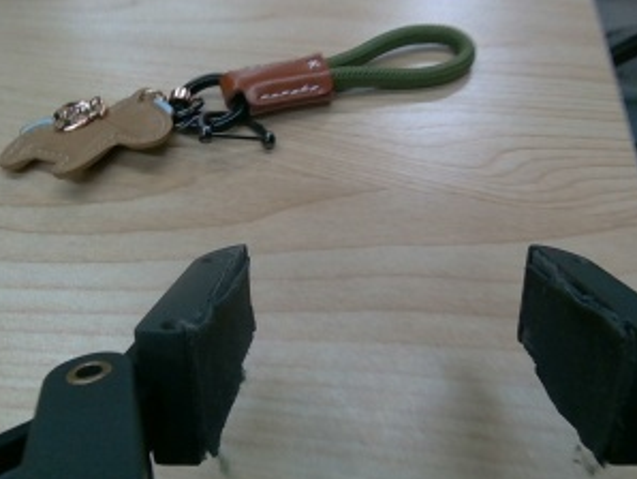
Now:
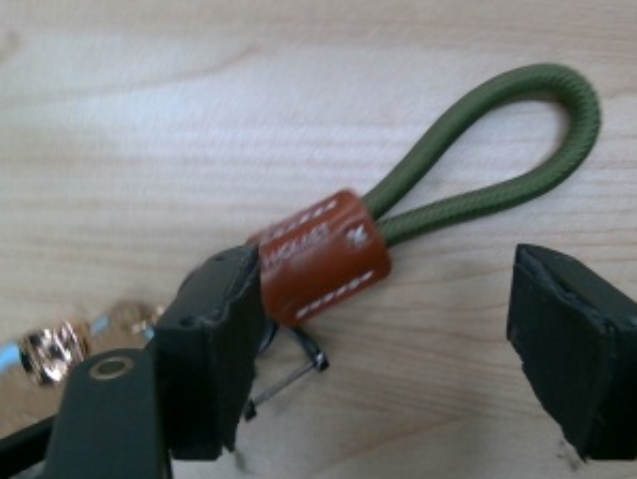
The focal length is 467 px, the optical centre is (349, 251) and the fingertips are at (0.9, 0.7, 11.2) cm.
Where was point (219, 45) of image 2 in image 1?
[252, 12]
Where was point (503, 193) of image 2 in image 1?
[417, 74]
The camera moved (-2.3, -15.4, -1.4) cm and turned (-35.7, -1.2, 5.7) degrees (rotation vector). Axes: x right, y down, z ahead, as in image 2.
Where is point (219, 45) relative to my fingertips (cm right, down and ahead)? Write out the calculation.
In image 1: (252, 12)
Lens distortion: small
With the camera's turn undone = (252, 12) rotated by (35.7, 1.2, -5.7) degrees = (111, -620)
Disparity in y = -620 − 45 = -665 px
Pixels from centre = -620 − 251 = -871 px
Depth = (focal length × move down − pixels from centre × move ahead) ÷ disparity = (467 × (-15.4) − (-871) × (-1.4)) ÷ (-665) = (-7191.8 − 1219.4) ÷ (-665) = -8411.2 ÷ (-665) = 12.6 cm
Right of the camera = (x − centre x) × depth ÷ focal length = (219 − 349) × 12.6 ÷ 467 = -3.5 cm
Down from the camera = (y − centre y) × depth ÷ focal length = (45 − 251) × 12.6 ÷ 467 = -5.6 cm
Offset = (right, down, depth) − fingertips = (-3.5, -5.6, 12.6) − (0.9, 0.7, 11.2) = (-4.4, -6.3, 1.4) cm
Between the fingers? no
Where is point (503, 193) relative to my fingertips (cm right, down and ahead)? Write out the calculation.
In image 1: (417, 74)
Lens distortion: small
With the camera's turn undone = (417, 74) rotated by (35.7, 1.2, -5.7) degrees = (426, -470)
Disparity in y = -470 − 193 = -663 px
Pixels from centre = -470 − 251 = -721 px
Depth = (focal length × move down − pixels from centre × move ahead) ÷ disparity = (467 × (-15.4) − (-721) × (-1.4)) ÷ (-663) = (-7191.8 − 1009.4) ÷ (-663) = -8201.2 ÷ (-663) = 12.4 cm
Right of the camera = (x − centre x) × depth ÷ focal length = (503 − 349) × 12.4 ÷ 467 = 4.1 cm
Down from the camera = (y − centre y) × depth ÷ focal length = (193 − 251) × 12.4 ÷ 467 = -1.5 cm
Offset = (right, down, depth) − fingertips = (4.1, -1.5, 12.4) − (0.9, 0.7, 11.2) = (3.2, -2.2, 1.2) cm
Between the fingers? no
